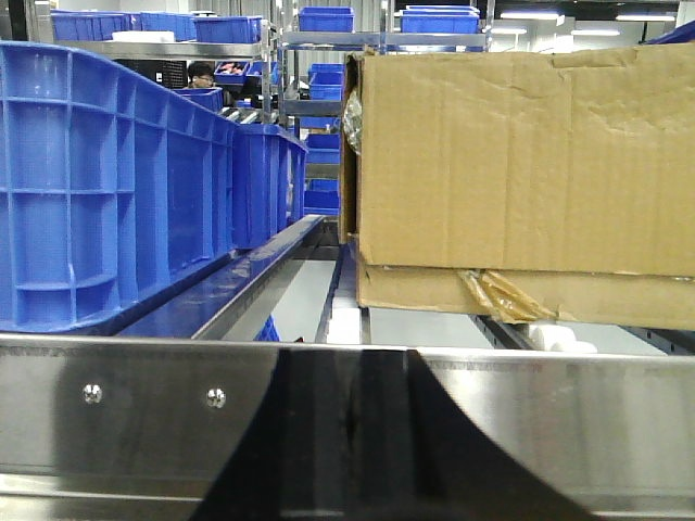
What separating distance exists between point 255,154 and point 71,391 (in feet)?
1.648

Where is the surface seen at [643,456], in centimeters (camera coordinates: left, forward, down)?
(-13.7, 25.1, 9.9)

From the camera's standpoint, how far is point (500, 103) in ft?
1.262

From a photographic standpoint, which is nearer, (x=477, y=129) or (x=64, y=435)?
(x=64, y=435)

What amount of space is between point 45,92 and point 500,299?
32.1 centimetres

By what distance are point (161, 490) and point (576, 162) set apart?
1.075ft

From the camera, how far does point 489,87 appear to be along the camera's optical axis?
1.263 feet

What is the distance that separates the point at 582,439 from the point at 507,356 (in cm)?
5.1

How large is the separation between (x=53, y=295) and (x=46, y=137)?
8.9 cm

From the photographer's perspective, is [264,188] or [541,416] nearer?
[541,416]

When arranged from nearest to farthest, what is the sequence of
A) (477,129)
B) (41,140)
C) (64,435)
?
(64,435), (41,140), (477,129)

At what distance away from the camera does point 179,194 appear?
483 millimetres

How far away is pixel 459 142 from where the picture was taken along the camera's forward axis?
0.390 metres

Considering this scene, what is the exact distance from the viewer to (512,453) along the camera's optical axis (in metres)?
0.252

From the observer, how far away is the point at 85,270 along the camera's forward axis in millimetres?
322

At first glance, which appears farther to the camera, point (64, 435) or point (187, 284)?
point (187, 284)

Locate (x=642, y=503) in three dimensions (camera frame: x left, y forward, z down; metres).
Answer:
(-0.137, 0.252, 0.121)

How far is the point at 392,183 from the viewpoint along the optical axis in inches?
15.70

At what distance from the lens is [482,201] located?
39.1cm

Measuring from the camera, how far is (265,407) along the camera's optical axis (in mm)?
90

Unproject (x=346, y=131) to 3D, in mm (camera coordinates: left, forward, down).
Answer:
(2, 407, -86)

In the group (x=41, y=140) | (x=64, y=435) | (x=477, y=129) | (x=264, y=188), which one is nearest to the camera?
(x=64, y=435)

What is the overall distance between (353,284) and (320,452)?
422 millimetres
